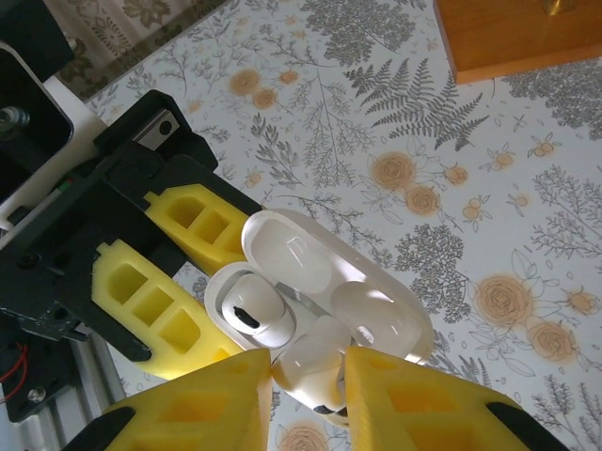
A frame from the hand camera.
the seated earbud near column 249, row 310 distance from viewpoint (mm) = 97
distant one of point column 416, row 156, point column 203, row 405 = point column 416, row 156
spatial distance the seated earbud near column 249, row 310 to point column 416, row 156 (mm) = 296
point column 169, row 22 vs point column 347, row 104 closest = point column 347, row 104
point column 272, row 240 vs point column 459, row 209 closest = point column 272, row 240
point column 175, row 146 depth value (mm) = 159
